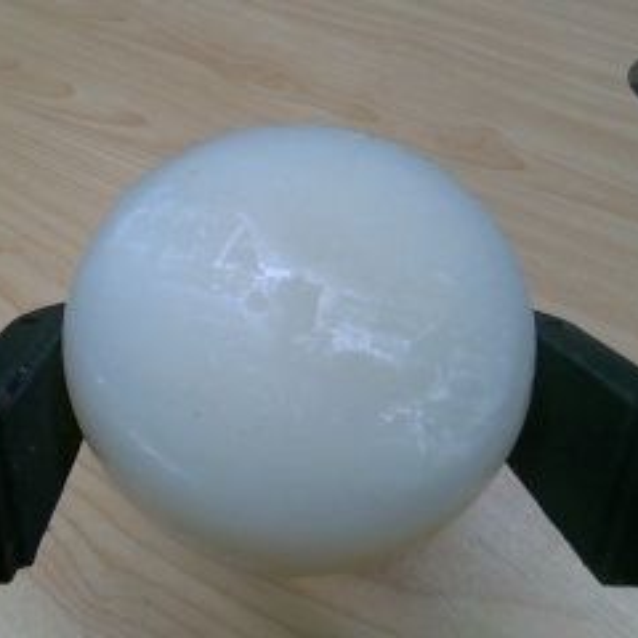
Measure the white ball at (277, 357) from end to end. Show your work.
Actual span ≈ 6.1 cm
Edge pixels: (95, 448), (506, 243)
Span in the image = √((506 − 95)² + (448 − 243)²) = 459 px
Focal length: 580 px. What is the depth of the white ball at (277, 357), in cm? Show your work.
Depth = focal length × actual span ÷ span in the image = 580 × 6.1 ÷ 459 = 7.7 cm
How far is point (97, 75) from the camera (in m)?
0.30
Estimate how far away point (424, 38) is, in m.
0.30
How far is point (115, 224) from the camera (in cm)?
7.9
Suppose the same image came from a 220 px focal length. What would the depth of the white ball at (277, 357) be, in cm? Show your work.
Depth = focal length × actual span ÷ span in the image = 220 × 6.1 ÷ 459 = 2.9 cm
